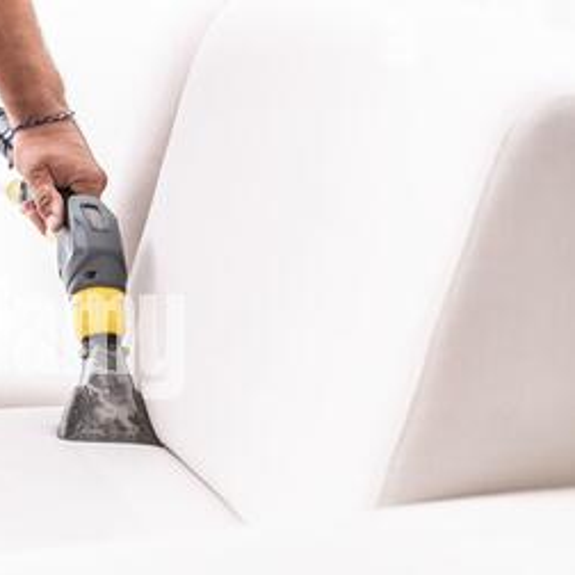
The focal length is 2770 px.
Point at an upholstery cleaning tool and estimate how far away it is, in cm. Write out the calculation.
Location: (96, 325)
Edge pixels: (78, 195), (115, 441)
Apparent span = √((115 - 78)² + (441 - 195)²) = 249 px
Real span ≈ 24.9 cm
Depth = focal length · real span / apparent span = 2770 · 24.9 / 249 = 277.0 cm
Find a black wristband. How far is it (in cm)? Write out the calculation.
Location: (44, 122)
Edge pixels: (12, 131), (74, 112)
Apparent span = √((74 - 12)² + (131 - 112)²) = 65 px
Real span ≈ 7.0 cm
Depth = focal length · real span / apparent span = 2770 · 7.0 / 65 = 298.3 cm
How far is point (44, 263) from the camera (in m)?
3.123
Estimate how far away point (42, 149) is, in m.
2.980
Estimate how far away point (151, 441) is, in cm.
275.1
